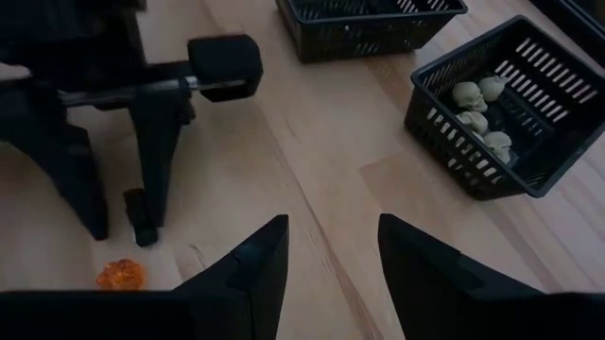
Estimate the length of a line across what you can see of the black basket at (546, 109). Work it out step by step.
Real size: about 11.2 cm
Opposite edges: (447, 54), (569, 167)
Size in the image = sqrt((569 - 447)^2 + (167 - 54)^2) = 166 px
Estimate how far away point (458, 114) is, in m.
0.270
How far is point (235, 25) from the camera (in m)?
0.284
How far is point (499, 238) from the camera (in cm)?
22.5
